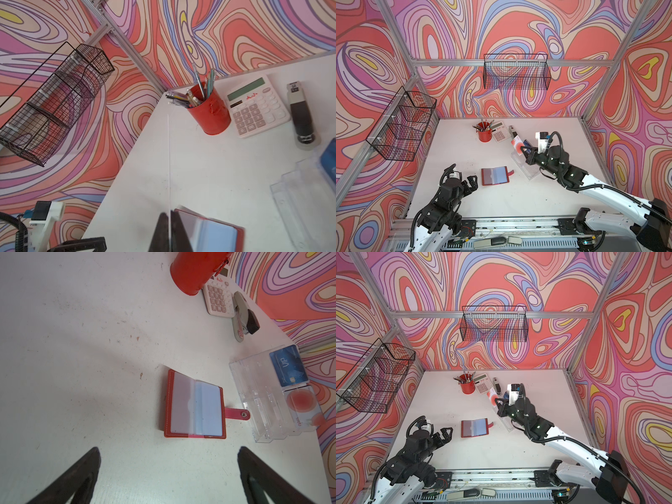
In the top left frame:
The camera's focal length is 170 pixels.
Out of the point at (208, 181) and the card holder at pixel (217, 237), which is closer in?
The closer one is the card holder at pixel (217, 237).
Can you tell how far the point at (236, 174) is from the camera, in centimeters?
That's 37.9 cm.
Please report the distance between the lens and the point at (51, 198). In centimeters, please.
Looks like 59.0 cm.
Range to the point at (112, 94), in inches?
29.0 in or so.
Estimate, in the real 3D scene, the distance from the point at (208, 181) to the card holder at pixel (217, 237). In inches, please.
It's about 4.6 in.
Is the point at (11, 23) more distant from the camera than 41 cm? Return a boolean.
True
